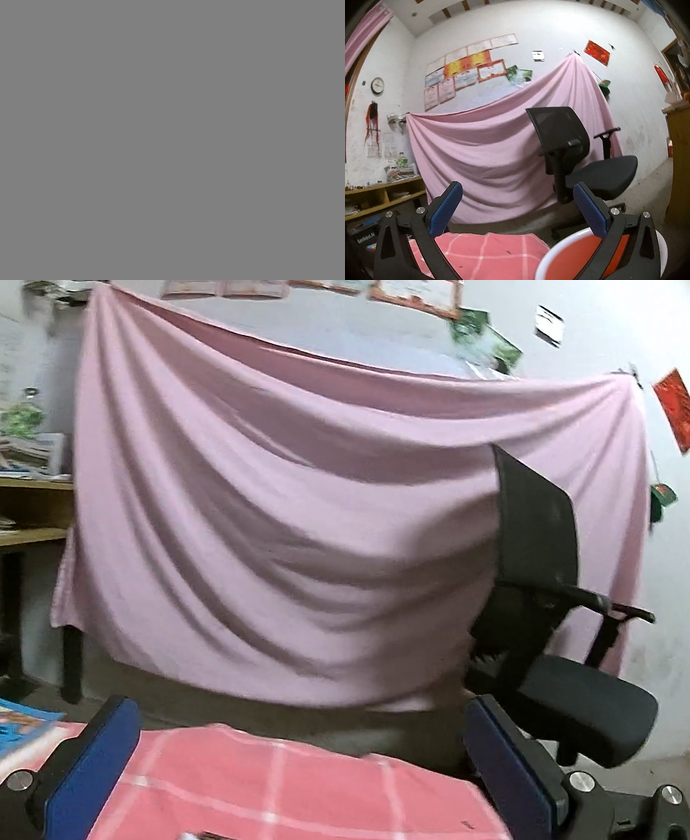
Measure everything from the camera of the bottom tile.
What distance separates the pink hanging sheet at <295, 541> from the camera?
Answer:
93.4 cm.
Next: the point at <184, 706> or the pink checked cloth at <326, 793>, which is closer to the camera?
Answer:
The pink checked cloth at <326, 793>.
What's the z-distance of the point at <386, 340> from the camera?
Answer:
98.5 cm.
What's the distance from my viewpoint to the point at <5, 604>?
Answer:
90.1 cm.
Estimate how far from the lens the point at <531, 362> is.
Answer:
102.6 cm.
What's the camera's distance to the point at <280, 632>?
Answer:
95.5 cm.
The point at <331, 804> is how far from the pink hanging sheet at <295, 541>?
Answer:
72.2 cm.
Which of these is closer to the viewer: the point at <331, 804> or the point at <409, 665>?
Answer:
The point at <331, 804>.
